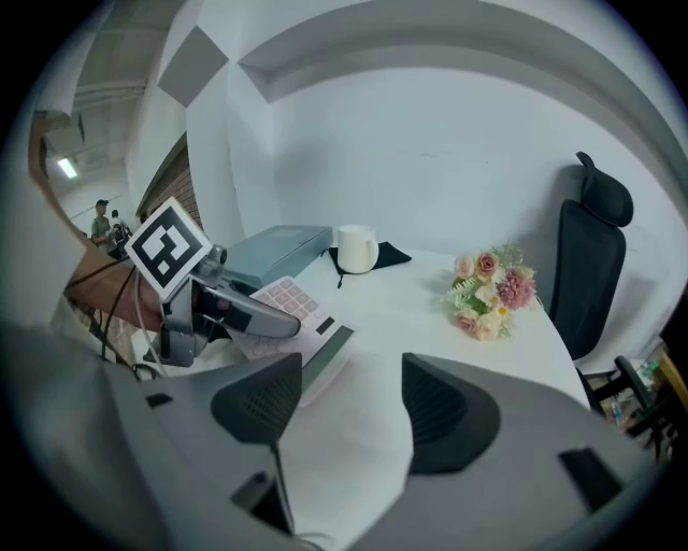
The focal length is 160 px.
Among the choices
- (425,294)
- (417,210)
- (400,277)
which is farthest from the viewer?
(417,210)

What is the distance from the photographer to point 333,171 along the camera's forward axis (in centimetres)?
50.2

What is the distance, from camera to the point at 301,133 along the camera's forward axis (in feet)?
1.537

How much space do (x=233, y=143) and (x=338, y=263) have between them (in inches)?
21.46

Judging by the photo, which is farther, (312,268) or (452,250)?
(452,250)

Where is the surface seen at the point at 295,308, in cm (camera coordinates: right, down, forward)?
(-7.1, 4.7, 20.9)

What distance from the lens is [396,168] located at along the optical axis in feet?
1.422

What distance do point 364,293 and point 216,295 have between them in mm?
241

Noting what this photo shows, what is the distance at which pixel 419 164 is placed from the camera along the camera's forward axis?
1.324ft

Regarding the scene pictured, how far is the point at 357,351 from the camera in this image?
0.205 meters

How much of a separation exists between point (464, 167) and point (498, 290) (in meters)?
0.393

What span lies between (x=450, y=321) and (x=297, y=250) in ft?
1.124

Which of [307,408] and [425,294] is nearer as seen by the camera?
[307,408]

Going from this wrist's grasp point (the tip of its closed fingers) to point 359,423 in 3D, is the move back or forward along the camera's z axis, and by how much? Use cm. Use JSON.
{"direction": "forward", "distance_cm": 2.3}

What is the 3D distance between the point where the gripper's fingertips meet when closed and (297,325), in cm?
9.0

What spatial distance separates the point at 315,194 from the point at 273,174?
219mm

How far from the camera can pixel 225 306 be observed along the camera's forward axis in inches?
5.52

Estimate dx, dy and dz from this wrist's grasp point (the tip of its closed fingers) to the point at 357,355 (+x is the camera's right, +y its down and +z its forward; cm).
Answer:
(1.9, 5.5, 9.3)

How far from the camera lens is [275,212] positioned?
25.06 inches

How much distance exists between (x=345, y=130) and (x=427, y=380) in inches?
24.59

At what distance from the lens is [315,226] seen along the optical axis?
531 millimetres

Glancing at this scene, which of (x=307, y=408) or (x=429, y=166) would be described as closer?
(x=307, y=408)

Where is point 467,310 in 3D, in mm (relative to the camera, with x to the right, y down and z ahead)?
(179, 56, 208)

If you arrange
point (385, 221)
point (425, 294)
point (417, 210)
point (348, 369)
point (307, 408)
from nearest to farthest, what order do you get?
1. point (307, 408)
2. point (348, 369)
3. point (425, 294)
4. point (417, 210)
5. point (385, 221)

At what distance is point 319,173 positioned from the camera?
0.522 metres

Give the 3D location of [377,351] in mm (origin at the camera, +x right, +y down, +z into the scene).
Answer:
(40, 105, 203)

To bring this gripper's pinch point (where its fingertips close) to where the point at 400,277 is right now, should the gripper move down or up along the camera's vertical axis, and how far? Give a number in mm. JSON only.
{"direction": "up", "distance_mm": 44}
